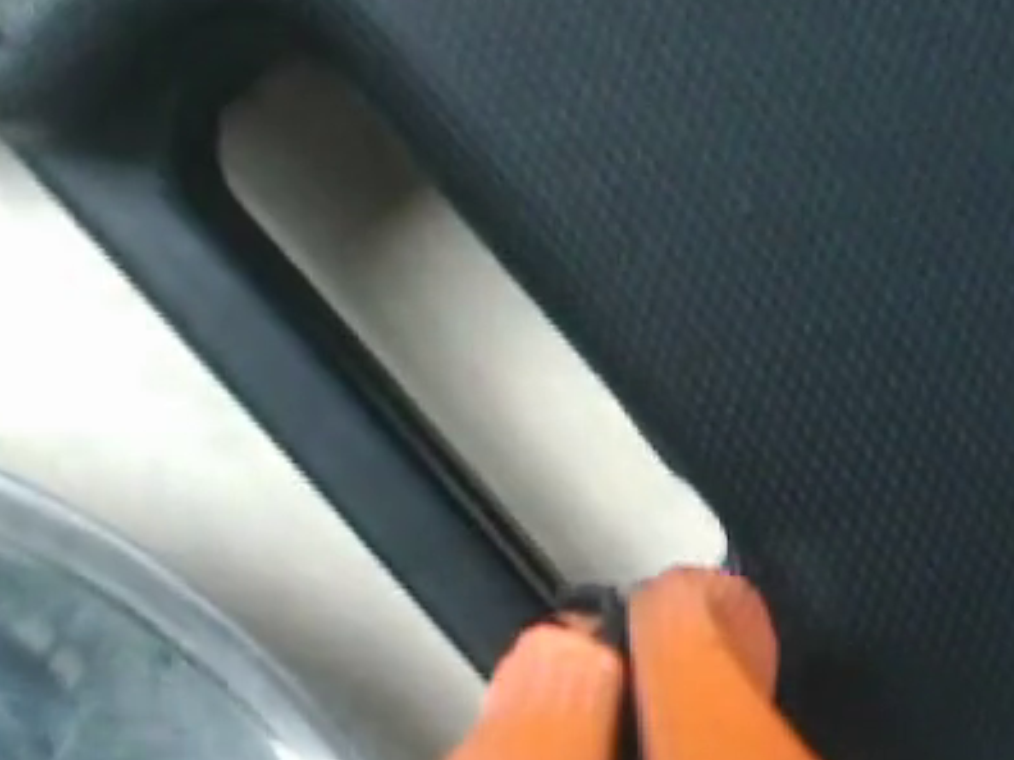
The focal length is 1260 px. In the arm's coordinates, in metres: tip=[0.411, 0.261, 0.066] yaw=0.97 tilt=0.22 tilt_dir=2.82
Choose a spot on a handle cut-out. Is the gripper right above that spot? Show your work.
Handle cut-out: at (459, 354)
Where the gripper would land: (653, 466)
Offset right in the picture: about -0.031 m
Offset up in the picture: about 0.017 m
Picture right, in the arm's axes = (cos(yaw), sin(yaw)) = (cos(0.97), sin(0.97)) = (0.565, 0.825)
Picture up, in the arm's axes = (-sin(yaw), cos(yaw)) = (-0.825, 0.565)
Move = offset right * picture right + offset up * picture up = -0.031 * (0.565, 0.825) + 0.017 * (-0.825, 0.565) = (-0.032, -0.016) m
Goal = tip + move = (0.411, 0.261) + (-0.032, -0.016) = (0.379, 0.245) m
Length of the move = sqrt((-0.032)^2 + (-0.016)^2) = 0.036 m
Lined up (within 0.02 m)? 0.036 >= 0.02, so no
